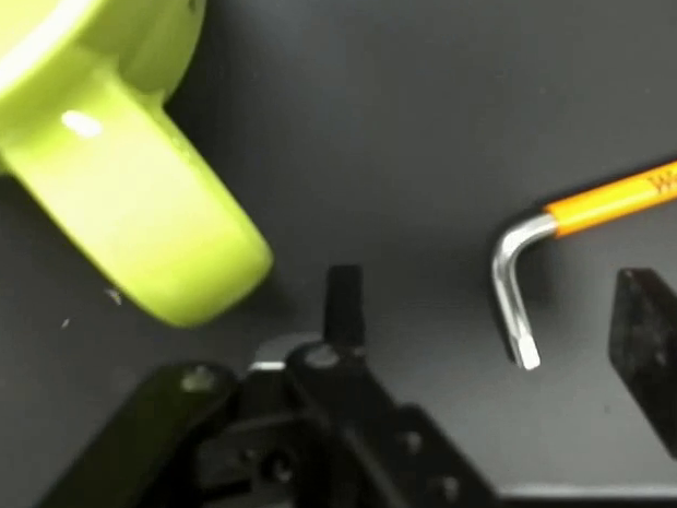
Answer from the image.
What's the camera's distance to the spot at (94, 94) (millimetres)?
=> approximately 99 mm
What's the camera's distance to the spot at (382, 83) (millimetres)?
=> approximately 182 mm
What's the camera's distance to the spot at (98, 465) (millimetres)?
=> approximately 100 mm
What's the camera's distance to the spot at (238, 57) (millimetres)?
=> approximately 178 mm
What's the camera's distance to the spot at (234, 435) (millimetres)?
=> approximately 115 mm
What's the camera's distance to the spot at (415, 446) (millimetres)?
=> approximately 96 mm
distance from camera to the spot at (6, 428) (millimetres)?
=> approximately 181 mm
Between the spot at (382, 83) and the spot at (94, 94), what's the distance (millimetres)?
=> approximately 95 mm
